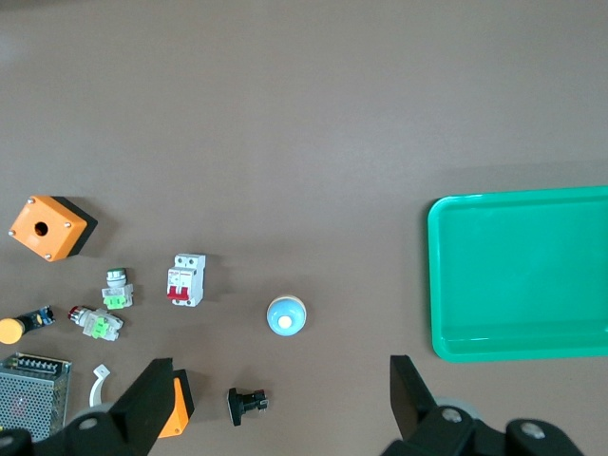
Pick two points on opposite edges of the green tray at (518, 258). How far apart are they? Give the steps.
Real span ≈ 26.4 cm
Edges: (517, 192), (523, 358)
Apparent span = √((523 − 517)² + (358 − 192)²) = 166 px
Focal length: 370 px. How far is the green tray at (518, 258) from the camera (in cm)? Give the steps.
Depth = focal length × real span ÷ apparent span = 370 × 26.4 ÷ 166 = 58.8 cm
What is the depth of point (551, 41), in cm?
55.7
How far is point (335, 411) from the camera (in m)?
0.620
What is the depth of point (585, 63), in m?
0.558
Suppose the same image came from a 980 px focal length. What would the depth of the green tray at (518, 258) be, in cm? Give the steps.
Depth = focal length × real span ÷ apparent span = 980 × 26.4 ÷ 166 = 155.9 cm
